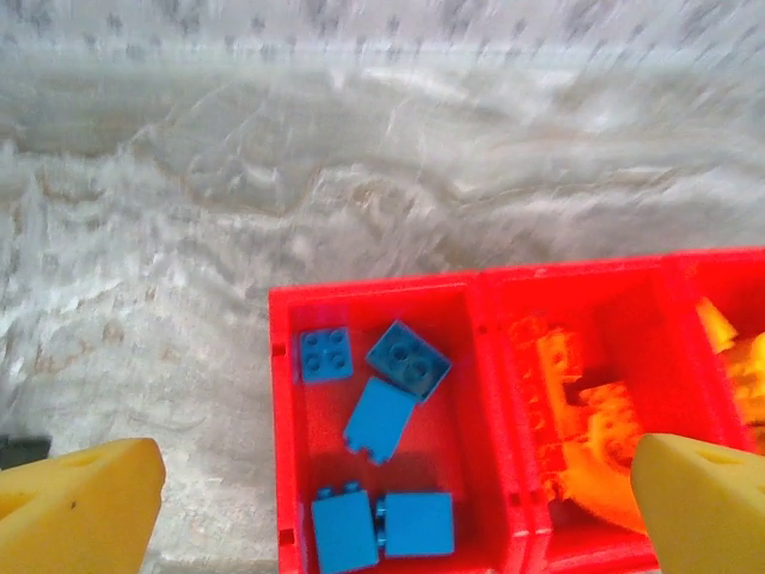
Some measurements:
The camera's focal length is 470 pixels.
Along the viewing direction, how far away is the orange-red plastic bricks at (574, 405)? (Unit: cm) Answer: 31.5
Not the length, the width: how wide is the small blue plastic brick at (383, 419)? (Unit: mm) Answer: 32
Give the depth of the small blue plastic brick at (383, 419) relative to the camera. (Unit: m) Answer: 0.281
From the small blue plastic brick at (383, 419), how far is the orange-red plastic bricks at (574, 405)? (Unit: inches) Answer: 5.2
